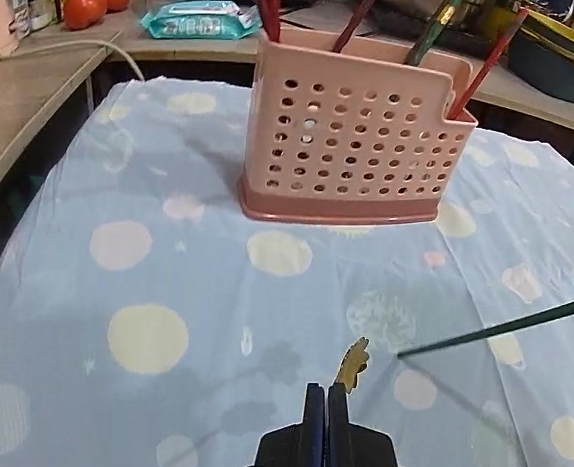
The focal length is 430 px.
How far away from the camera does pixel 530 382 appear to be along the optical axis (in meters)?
0.26

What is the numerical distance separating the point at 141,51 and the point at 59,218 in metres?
0.37

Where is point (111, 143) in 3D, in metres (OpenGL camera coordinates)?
(-0.178, 0.094, -0.402)

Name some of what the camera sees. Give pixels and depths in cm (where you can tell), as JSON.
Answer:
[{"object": "cloth", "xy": [187, 263], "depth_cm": 30.4}, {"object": "gold spoon", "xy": [354, 366]}, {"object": "pink basket", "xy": [354, 144], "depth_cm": 32.0}, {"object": "green chopstick", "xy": [556, 314]}]

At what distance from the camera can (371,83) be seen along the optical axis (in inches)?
11.08

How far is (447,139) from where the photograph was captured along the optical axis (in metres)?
0.33

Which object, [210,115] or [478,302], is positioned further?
[210,115]

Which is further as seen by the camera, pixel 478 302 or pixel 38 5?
pixel 38 5

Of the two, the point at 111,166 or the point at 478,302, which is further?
the point at 111,166

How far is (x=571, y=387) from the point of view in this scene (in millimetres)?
262

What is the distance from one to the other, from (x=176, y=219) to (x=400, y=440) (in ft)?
0.76

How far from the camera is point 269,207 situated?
13.72 inches

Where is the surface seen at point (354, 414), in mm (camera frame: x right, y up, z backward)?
(39, -107, -237)

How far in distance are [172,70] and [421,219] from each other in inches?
17.66

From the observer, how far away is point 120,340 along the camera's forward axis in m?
0.25

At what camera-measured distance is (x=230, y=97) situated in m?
0.51

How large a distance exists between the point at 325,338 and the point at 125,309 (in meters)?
0.14

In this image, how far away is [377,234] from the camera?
35.5 cm
